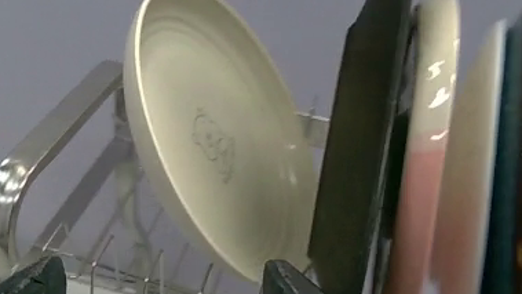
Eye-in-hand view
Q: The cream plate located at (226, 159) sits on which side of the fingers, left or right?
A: Right, as far as I can tell.
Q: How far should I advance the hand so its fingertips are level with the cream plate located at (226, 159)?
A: Estimated 0.170m.
